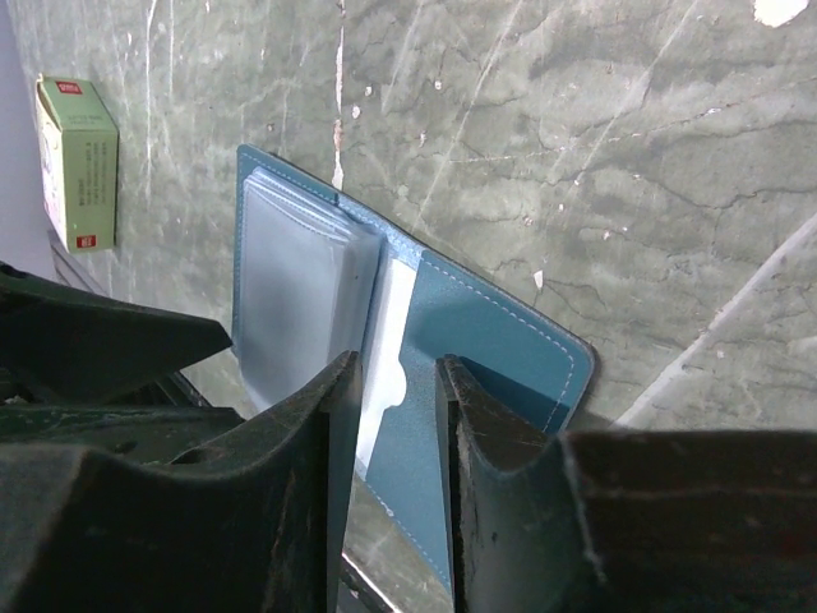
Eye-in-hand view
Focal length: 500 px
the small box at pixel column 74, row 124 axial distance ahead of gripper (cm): 20
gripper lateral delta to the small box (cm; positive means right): -21
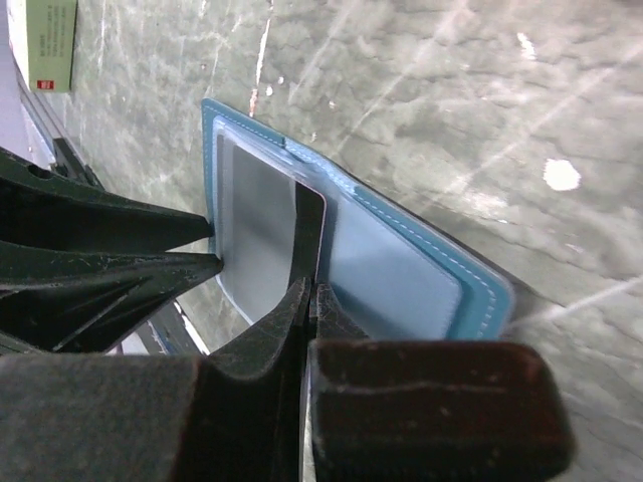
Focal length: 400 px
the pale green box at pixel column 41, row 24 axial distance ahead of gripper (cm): 24
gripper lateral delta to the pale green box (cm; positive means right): -22
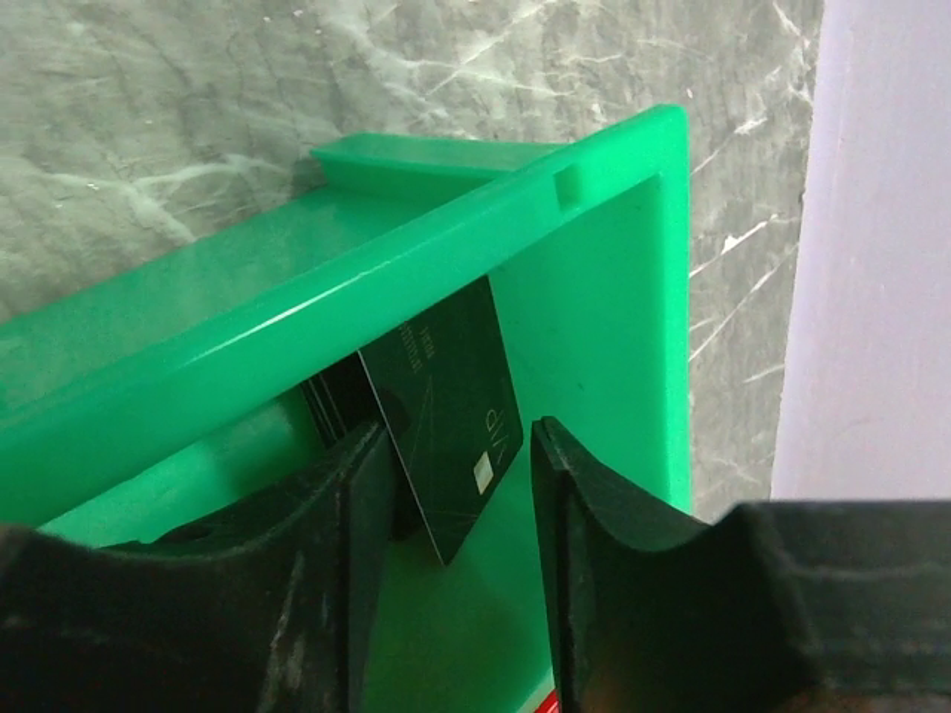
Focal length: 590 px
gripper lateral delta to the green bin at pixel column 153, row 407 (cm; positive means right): -3
